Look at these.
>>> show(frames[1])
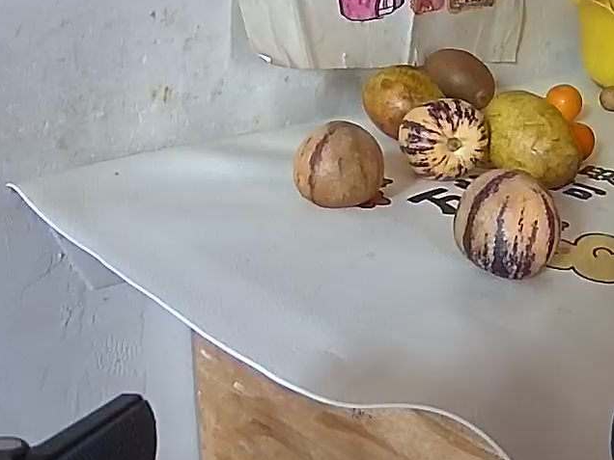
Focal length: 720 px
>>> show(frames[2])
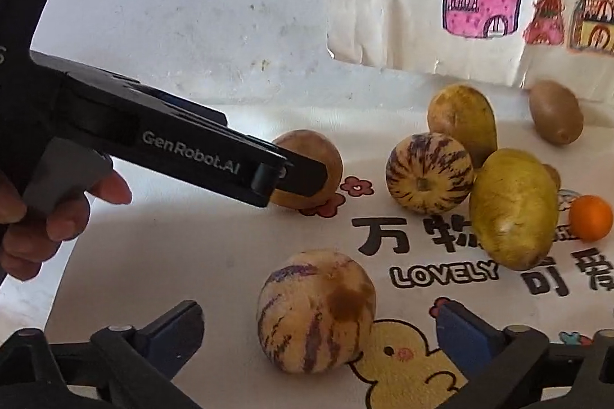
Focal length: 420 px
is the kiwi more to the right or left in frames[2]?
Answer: right
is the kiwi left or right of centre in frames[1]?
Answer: right
